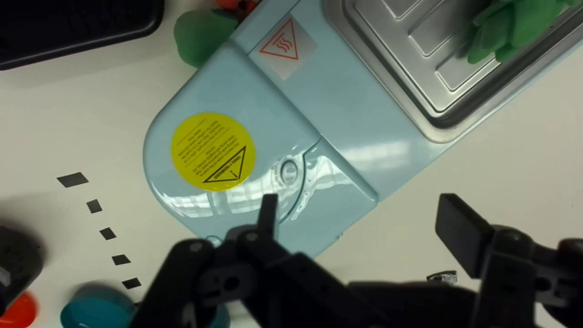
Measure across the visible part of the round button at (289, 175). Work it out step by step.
Actual size: about 2.1 cm
Opposite edges: (289, 159), (289, 185)
Size in the image = 185 - 159 = 26 px
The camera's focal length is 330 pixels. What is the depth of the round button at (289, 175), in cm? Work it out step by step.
Depth = focal length * actual size / size in the image = 330 * 2.1 / 26 = 26.7 cm
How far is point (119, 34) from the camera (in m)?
0.40
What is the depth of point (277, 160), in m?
0.26
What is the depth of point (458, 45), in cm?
24.6
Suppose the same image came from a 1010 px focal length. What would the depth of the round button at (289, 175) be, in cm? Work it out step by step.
Depth = focal length * actual size / size in the image = 1010 * 2.1 / 26 = 81.6 cm
